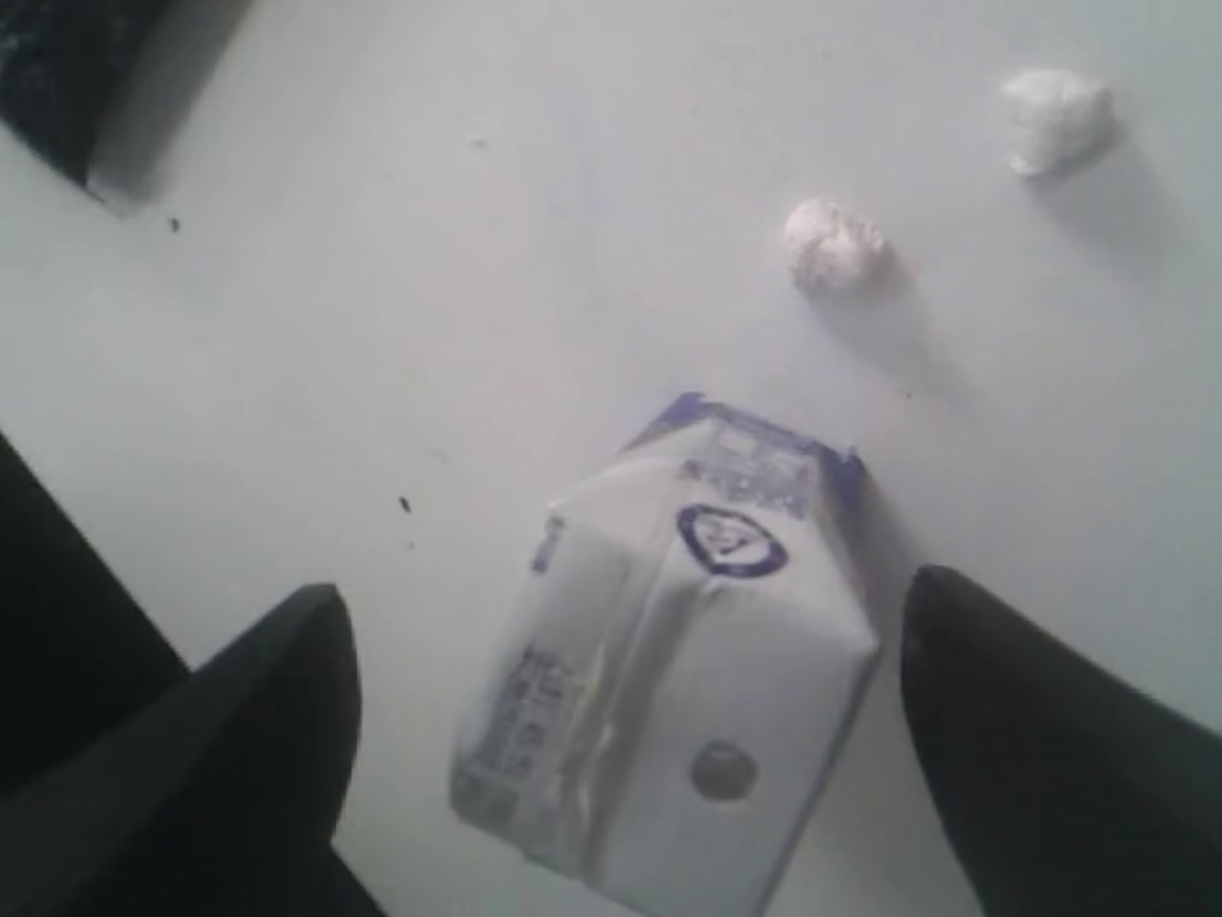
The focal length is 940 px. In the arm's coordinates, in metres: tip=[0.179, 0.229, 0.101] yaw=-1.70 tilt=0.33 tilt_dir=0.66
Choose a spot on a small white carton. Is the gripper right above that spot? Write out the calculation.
Small white carton: pixel (657, 669)
Where the gripper would land: (607, 666)
Gap right in the picture: about 0.008 m
Gap up in the picture: about 0.006 m
Picture right, in the arm's axes = (cos(yaw), sin(yaw)) = (cos(-1.70), sin(-1.70)) = (-0.129, -0.992)
Picture up, in the arm's axes = (-sin(yaw), cos(yaw)) = (0.992, -0.129)
Move = gap right * picture right + gap up * picture up = 0.008 * (-0.129, -0.992) + 0.006 * (0.992, -0.129) = (0.005, -0.009) m
New position = tip + move = (0.179, 0.229) + (0.005, -0.009) = (0.184, 0.220) m
Distance to move = sqrt(0.005^2 + (-0.009)^2) = 0.010 m
Lined up (within 0.02 m)? 0.010 < 0.02, so yes
